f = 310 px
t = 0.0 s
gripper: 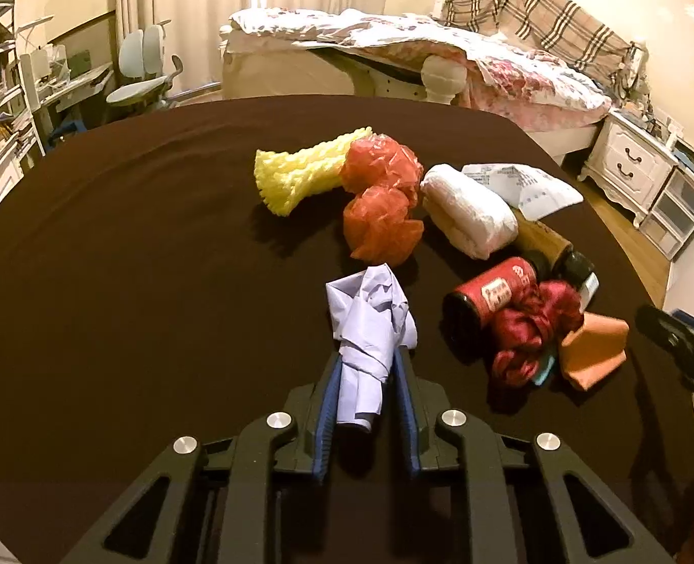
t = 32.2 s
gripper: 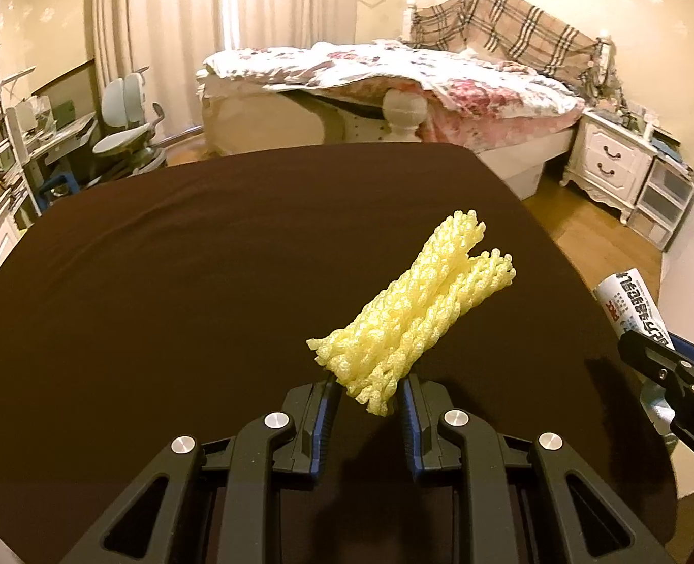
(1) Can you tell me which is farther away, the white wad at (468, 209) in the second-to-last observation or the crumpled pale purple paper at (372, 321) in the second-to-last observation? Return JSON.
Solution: {"result": "white wad"}
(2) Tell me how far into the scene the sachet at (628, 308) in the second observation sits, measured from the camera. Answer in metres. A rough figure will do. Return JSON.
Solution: {"result_m": 0.12}
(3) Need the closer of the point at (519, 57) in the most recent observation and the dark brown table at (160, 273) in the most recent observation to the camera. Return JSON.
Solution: {"result": "dark brown table at (160, 273) in the most recent observation"}
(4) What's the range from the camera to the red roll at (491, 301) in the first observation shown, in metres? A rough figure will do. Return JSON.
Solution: {"result_m": 0.13}
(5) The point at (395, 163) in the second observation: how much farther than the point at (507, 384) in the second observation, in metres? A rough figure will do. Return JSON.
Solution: {"result_m": 0.20}
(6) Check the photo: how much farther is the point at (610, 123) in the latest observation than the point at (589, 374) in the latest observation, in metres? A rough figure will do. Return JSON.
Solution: {"result_m": 0.98}
